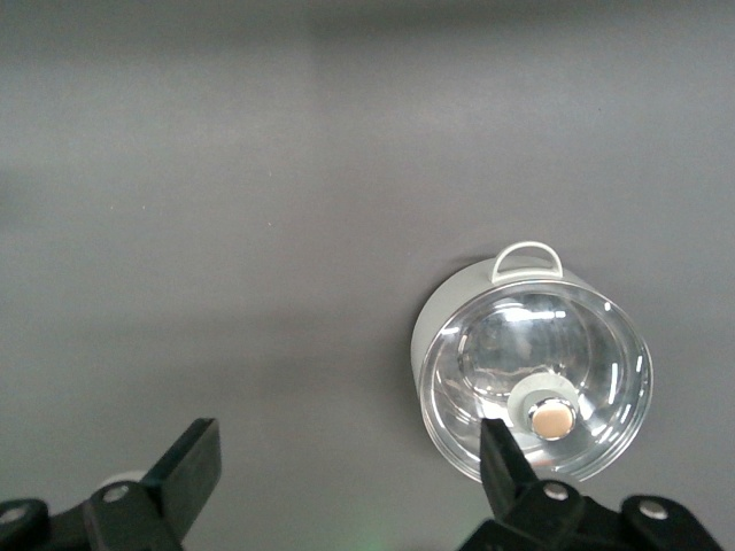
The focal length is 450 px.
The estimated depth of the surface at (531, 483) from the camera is 11.2 cm.
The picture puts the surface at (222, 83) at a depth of 52.7 cm.
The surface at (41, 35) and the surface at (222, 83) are 22.0 cm apart.
